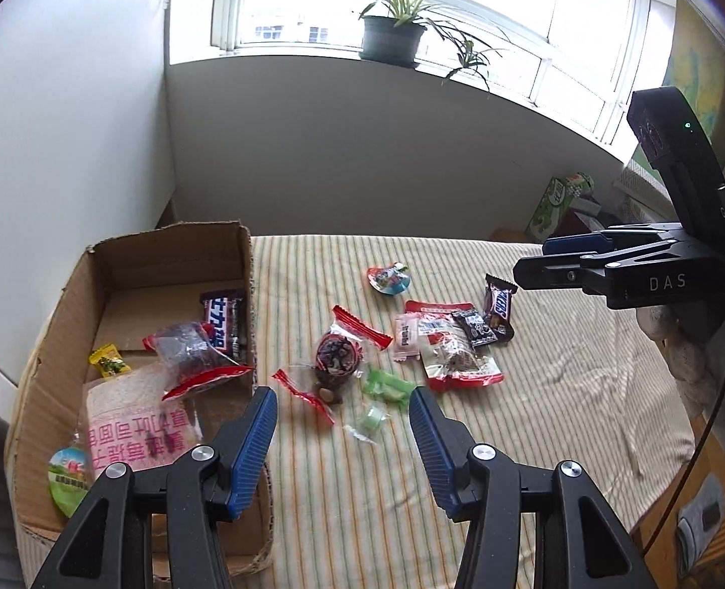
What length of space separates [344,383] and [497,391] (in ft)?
0.461

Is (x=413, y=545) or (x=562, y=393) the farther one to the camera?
(x=562, y=393)

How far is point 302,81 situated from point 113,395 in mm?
656

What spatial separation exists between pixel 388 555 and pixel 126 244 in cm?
32.8

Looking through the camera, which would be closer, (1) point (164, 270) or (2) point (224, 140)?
(1) point (164, 270)

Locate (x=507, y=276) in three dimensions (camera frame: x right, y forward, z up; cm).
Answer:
(18.8, 37.0, 2.6)

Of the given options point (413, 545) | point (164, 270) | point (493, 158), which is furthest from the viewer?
point (493, 158)

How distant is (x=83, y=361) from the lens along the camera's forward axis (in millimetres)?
177

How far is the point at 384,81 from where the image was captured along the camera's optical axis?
0.573 m

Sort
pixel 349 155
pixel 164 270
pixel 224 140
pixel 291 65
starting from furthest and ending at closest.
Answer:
1. pixel 349 155
2. pixel 224 140
3. pixel 291 65
4. pixel 164 270

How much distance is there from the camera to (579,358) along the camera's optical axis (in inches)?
11.69

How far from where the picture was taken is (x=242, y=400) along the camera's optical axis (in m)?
0.202

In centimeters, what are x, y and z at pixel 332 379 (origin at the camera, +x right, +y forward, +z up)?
(-2.1, 21.4, -6.1)

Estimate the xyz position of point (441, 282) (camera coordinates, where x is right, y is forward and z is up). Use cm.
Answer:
(8.7, 33.5, 1.4)

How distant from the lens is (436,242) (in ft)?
1.259

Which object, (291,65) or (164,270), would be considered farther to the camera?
(291,65)

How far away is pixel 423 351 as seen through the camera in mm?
260

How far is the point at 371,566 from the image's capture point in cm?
13.8

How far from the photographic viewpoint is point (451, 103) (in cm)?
63.2

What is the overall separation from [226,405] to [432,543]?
0.175m

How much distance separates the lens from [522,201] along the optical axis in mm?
891

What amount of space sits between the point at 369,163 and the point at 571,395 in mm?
661

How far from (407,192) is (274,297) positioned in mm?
629
